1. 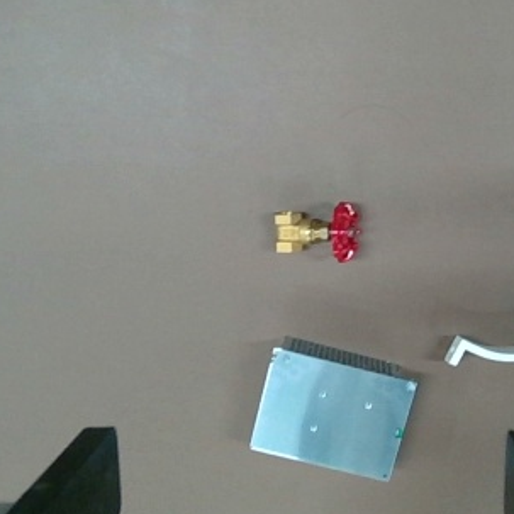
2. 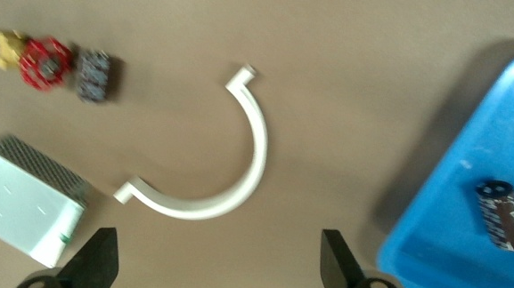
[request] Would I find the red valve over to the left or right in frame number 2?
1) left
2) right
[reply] 1) left
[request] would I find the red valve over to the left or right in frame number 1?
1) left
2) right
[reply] 2) right
